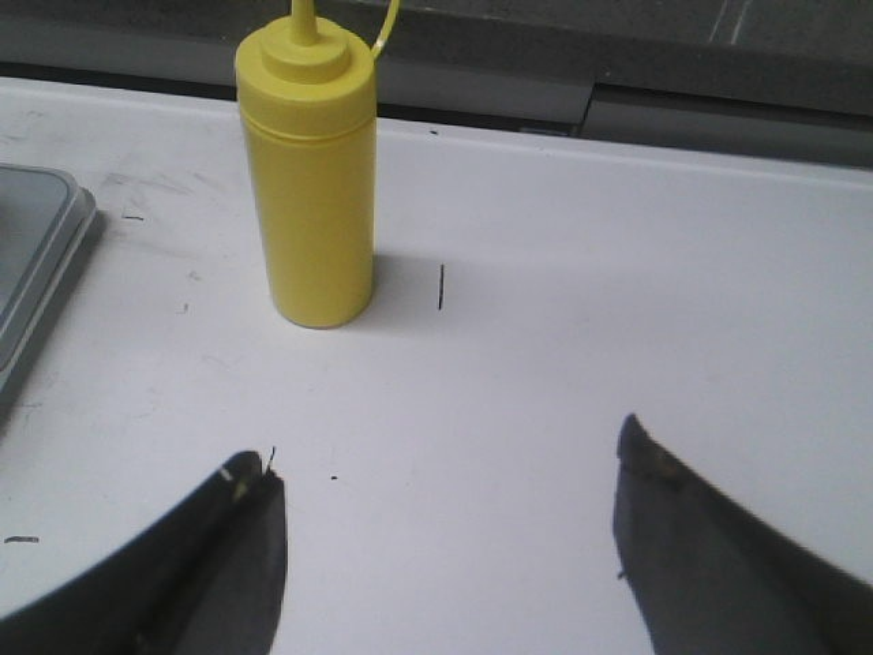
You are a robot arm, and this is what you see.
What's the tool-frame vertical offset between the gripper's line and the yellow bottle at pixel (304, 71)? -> 6.6 centimeters up
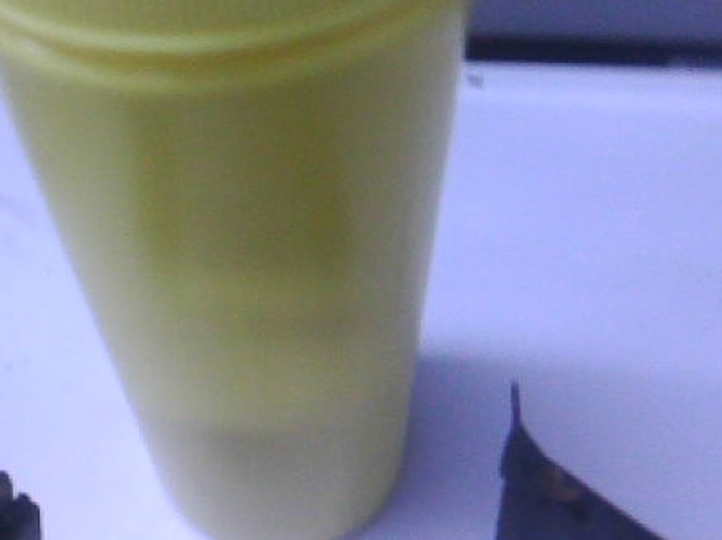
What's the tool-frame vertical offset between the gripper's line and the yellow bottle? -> 6.1 centimeters up
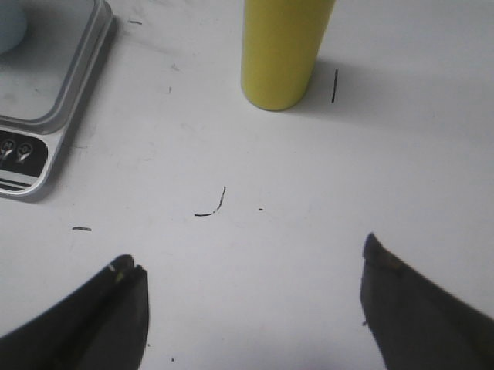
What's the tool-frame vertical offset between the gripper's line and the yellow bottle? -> 7.3 centimeters up
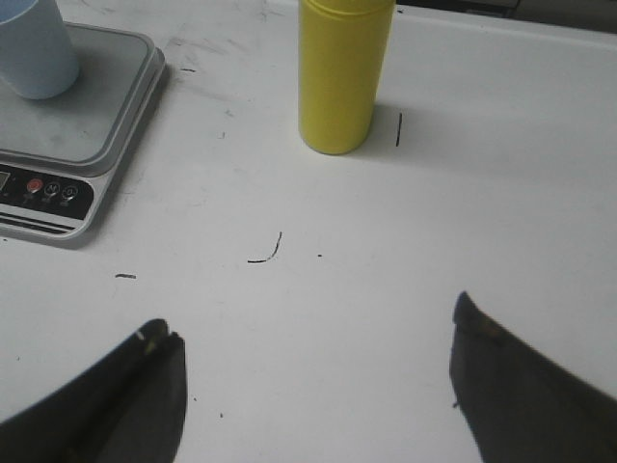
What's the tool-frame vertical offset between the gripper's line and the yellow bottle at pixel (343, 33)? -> 7.6 centimeters up
